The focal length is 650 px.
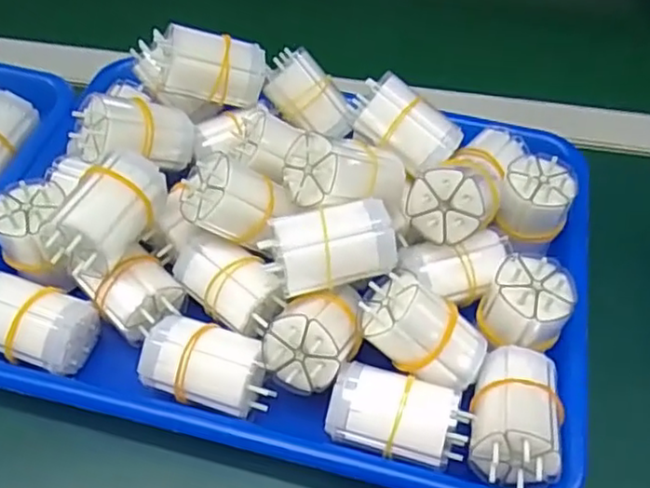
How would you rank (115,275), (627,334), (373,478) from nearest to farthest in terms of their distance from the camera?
(373,478) < (115,275) < (627,334)

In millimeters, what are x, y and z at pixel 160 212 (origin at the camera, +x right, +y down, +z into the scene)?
(-89, -17, 350)

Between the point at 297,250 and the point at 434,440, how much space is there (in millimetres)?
106

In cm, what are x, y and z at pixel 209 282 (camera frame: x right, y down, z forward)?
(-6.0, 2.0, 33.9)

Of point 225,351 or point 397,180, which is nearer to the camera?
point 225,351

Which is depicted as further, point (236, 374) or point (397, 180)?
point (397, 180)

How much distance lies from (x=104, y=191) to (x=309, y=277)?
108mm

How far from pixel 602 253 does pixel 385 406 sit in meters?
0.212

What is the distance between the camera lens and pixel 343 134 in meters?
0.405

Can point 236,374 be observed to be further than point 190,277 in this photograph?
No

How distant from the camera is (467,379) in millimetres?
315

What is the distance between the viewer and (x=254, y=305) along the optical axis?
329 mm

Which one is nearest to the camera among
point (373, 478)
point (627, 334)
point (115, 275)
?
point (373, 478)

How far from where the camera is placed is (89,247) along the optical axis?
0.310 meters

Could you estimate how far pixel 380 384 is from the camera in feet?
0.992

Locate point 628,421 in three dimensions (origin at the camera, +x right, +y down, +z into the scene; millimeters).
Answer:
(159, 93, 340)

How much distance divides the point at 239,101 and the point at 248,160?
5.1cm

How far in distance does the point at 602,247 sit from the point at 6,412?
37.0 cm

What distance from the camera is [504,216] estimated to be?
36.9cm

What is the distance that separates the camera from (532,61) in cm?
130.7

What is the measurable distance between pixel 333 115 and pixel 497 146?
10.3 centimetres

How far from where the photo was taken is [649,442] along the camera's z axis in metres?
0.330

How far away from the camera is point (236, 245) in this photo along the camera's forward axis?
352mm
